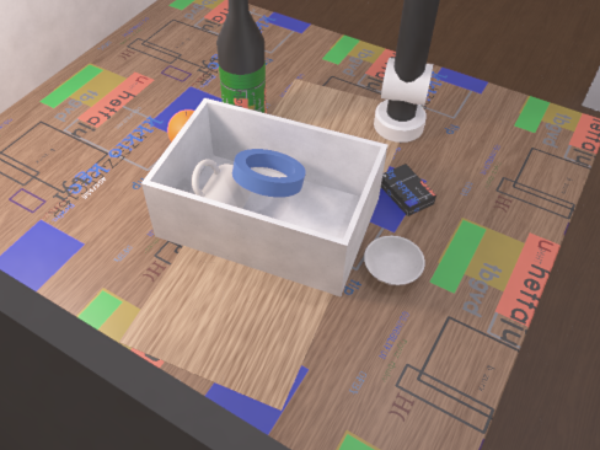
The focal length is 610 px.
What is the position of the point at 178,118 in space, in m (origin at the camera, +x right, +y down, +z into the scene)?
(-0.204, -0.179, 1.015)

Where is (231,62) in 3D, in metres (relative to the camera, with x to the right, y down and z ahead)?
(-0.106, -0.253, 0.937)

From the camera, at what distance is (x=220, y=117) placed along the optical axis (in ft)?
3.188

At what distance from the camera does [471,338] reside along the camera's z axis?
839 millimetres

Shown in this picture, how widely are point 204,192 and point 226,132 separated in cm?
13.5

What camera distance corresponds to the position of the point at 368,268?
87.7cm

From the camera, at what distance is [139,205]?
975mm

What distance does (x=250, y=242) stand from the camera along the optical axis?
856mm

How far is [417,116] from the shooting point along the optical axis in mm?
1072

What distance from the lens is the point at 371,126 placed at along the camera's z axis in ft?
3.630

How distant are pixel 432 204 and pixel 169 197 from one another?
418 mm

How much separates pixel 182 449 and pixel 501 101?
1.001 m

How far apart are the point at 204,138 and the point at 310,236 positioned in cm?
30.2

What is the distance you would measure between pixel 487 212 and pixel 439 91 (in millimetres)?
304

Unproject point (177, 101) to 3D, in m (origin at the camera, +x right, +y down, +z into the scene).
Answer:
(-0.232, -0.235, 1.142)

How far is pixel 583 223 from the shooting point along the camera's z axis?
1979 mm

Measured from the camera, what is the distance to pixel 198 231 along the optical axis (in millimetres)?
883
